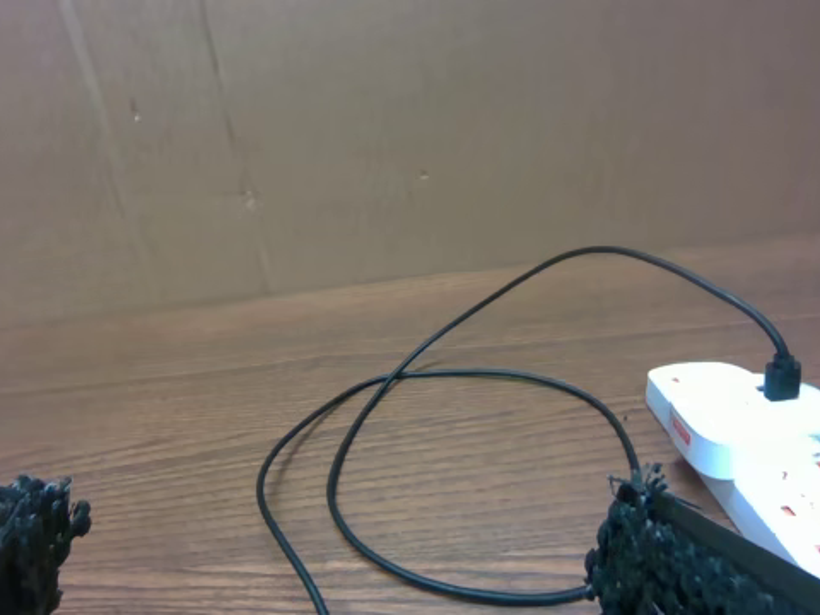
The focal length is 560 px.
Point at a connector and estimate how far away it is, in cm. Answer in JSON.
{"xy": [784, 368], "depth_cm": 26.8}
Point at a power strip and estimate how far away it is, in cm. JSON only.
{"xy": [803, 503], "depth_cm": 25.9}
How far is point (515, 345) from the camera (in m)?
0.468
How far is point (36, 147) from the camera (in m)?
0.611
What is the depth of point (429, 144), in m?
0.572
